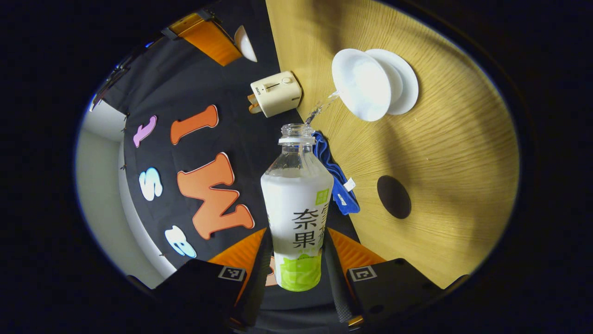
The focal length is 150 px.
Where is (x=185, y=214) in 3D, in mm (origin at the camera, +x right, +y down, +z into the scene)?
(-505, 231, 505)

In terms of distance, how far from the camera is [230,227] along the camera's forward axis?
499 mm

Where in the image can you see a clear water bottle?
(296, 199)

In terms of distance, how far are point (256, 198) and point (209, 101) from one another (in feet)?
1.797

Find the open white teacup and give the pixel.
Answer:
(364, 86)

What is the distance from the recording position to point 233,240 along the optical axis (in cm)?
49.3

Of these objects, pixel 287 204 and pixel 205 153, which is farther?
pixel 205 153

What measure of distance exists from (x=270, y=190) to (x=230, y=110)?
24.49 inches

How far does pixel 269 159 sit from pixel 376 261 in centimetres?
53.4

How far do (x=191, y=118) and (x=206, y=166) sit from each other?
295 mm

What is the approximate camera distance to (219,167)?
0.533 metres

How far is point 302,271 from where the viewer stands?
10.8cm

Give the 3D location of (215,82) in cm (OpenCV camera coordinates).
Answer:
(-37.7, -46.3, 50.2)

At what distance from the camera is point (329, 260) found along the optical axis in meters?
0.092

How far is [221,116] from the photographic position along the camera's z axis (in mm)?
557

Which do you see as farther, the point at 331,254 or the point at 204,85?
the point at 204,85

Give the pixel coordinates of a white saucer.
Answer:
(407,79)

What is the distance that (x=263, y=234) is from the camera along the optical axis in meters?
0.121

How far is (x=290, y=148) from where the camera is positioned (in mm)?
109

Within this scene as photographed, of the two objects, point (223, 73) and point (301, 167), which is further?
point (223, 73)

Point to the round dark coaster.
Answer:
(393, 197)
